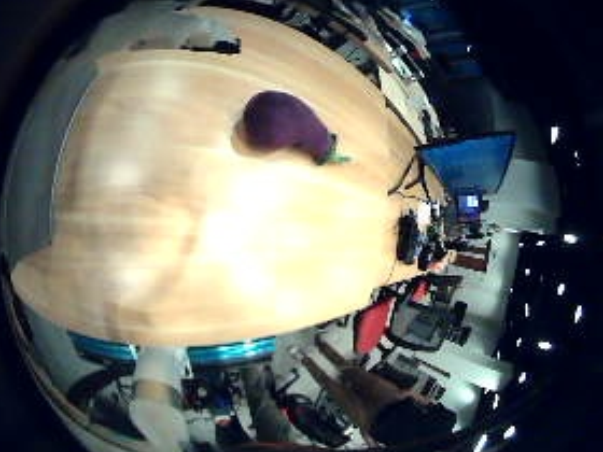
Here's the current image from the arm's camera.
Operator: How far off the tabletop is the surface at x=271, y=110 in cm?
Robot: 7.5
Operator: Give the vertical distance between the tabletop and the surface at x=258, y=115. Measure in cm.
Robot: 6.4
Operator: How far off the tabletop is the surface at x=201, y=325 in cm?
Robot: 0.0
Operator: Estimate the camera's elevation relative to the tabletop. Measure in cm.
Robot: 24.9
